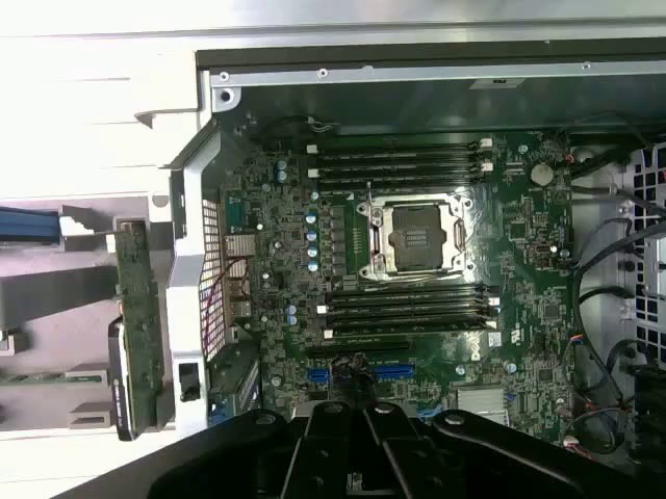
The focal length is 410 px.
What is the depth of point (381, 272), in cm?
35.9
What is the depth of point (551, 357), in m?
0.370
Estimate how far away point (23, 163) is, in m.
0.367
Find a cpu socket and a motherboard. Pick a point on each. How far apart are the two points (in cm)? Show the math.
Cpu socket: pixel (417, 231), depth ≈ 35.9 cm
Motherboard: pixel (406, 259), depth ≈ 35.9 cm
Difference across the image ≈ 2.7 cm
Depth difference = 35.9 - 35.9 = 0.0 cm
Distance = √(difference across the image² + depth difference²) = √(2.7² + 0.0²) = 2.7 cm
